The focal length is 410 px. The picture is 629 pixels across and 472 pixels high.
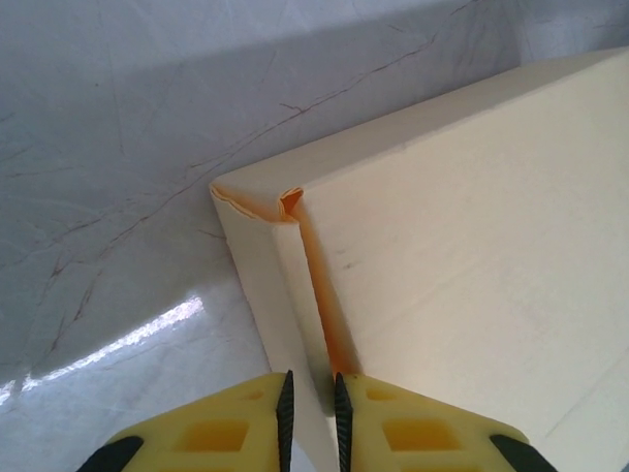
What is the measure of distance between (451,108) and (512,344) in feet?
0.247

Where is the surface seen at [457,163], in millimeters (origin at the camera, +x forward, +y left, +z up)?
(103, -36, 18)

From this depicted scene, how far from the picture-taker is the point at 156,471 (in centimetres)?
5.4

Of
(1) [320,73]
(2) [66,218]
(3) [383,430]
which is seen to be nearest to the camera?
(3) [383,430]

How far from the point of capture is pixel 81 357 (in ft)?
0.327

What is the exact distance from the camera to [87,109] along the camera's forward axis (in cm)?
8.8

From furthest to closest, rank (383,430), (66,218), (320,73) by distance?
(320,73) → (66,218) → (383,430)

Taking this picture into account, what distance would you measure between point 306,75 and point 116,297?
80 millimetres

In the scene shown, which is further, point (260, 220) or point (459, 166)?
point (459, 166)

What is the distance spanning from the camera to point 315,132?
12.4cm

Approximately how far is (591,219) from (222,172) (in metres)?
0.124

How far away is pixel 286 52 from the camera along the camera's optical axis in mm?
112

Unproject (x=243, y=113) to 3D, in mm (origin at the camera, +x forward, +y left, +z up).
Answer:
(109, 19, 33)

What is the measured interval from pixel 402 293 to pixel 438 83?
0.090 m

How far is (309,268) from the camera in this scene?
87 millimetres

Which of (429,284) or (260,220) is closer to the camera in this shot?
(260,220)

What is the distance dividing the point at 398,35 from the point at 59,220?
0.113 m

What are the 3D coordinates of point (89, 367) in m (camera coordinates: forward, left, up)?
(0.101, 0.057, -0.033)

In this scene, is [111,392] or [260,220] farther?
[111,392]

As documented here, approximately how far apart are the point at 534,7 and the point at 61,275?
201 mm

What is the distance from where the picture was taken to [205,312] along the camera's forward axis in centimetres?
11.7

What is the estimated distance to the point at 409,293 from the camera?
0.328 feet

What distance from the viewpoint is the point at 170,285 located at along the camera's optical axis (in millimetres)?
109
